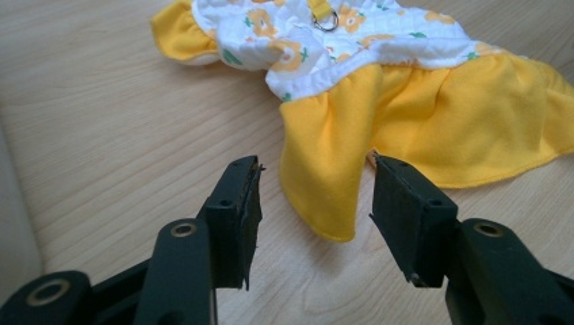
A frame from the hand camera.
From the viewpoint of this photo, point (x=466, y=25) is 27 cm away.
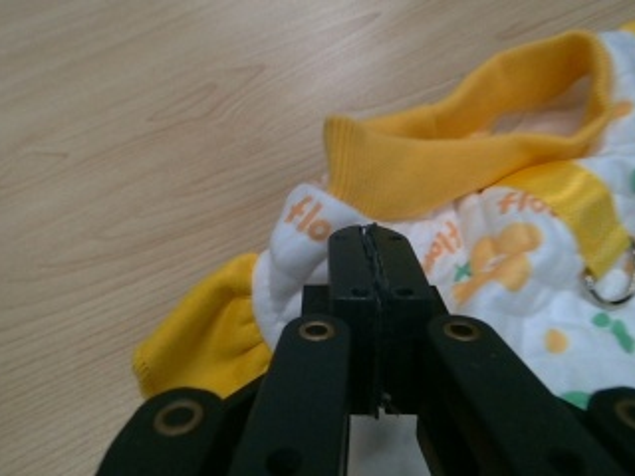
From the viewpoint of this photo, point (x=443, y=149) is 12 cm away.
